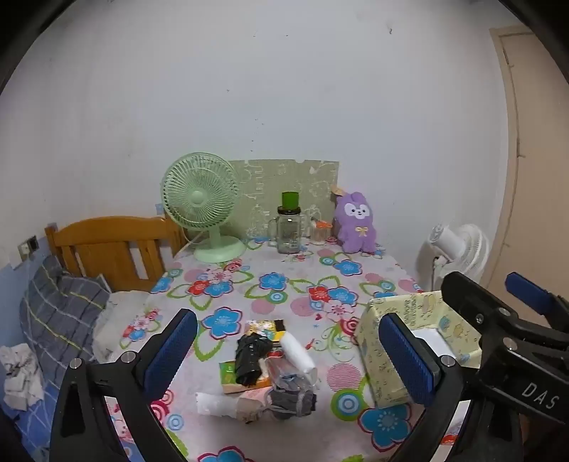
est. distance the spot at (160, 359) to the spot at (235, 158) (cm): 72.6
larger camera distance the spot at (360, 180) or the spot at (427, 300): spot at (360, 180)
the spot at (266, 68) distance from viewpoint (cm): 55.6
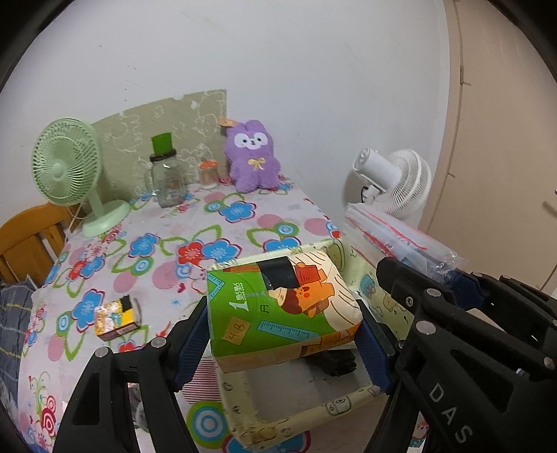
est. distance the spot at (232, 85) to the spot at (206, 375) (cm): 67.0
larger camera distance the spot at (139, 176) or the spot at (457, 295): spot at (139, 176)
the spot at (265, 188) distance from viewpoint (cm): 56.3
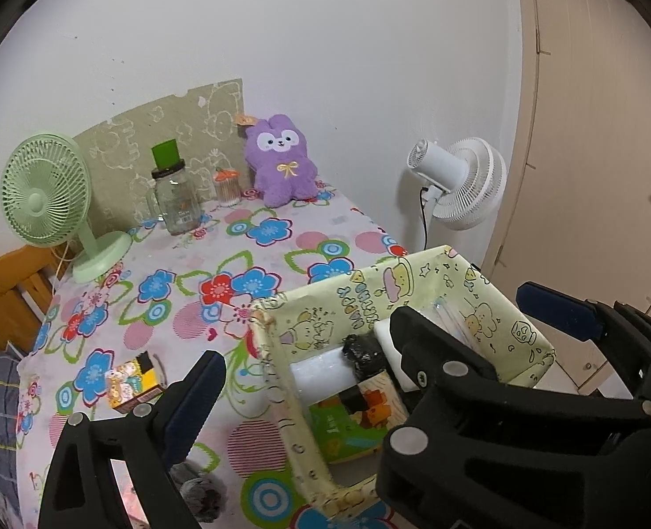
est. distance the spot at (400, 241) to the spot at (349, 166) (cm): 38.4
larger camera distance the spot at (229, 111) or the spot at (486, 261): spot at (486, 261)
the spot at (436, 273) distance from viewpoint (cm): 26.0
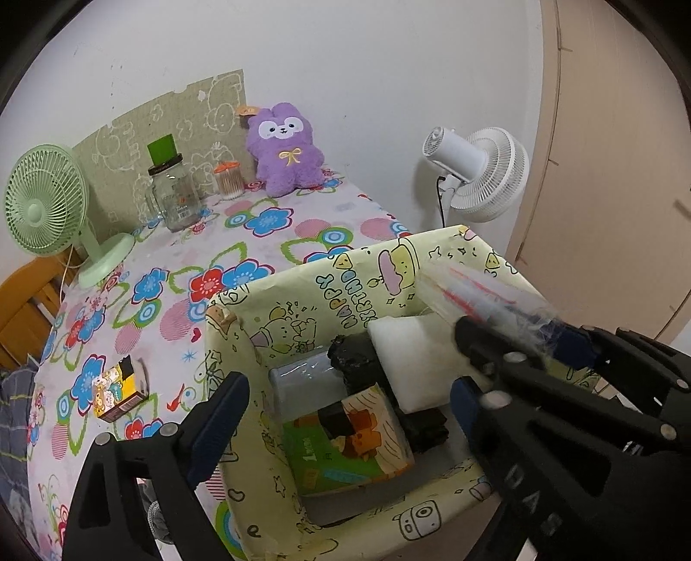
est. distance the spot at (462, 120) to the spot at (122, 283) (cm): 97.4
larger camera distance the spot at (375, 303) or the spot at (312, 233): spot at (312, 233)
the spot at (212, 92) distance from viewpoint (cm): 37.8
